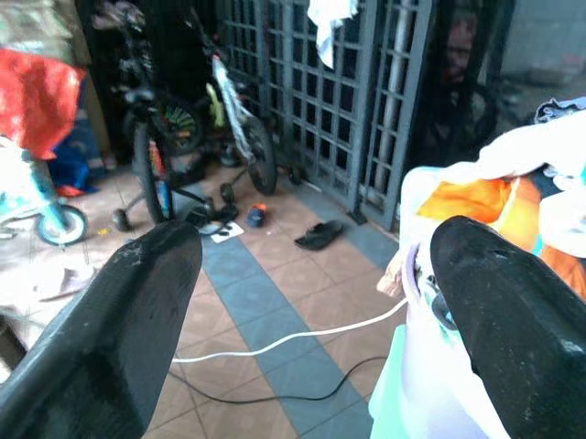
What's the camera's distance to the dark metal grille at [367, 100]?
1.3 metres

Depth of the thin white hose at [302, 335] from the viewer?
1.1 metres

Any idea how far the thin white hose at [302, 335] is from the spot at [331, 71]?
1.0 metres

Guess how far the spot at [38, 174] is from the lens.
1.2 metres

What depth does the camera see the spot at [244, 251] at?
1.3 metres

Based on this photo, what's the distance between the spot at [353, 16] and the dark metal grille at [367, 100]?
0.3 metres

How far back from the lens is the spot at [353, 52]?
1.3 metres

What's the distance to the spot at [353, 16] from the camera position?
1.3 metres

